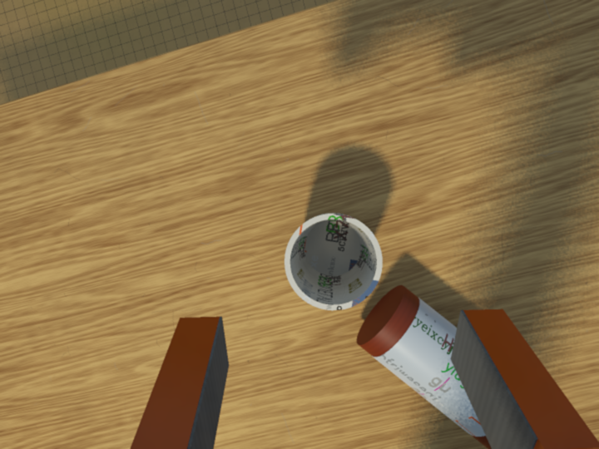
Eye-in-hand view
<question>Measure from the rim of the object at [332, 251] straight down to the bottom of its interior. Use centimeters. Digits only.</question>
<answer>8.2</answer>
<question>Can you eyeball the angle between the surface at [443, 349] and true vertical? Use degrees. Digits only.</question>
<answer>64</answer>
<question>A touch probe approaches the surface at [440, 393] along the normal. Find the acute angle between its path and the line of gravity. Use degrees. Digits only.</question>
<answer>29</answer>
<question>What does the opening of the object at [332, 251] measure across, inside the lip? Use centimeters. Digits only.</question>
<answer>5.8</answer>
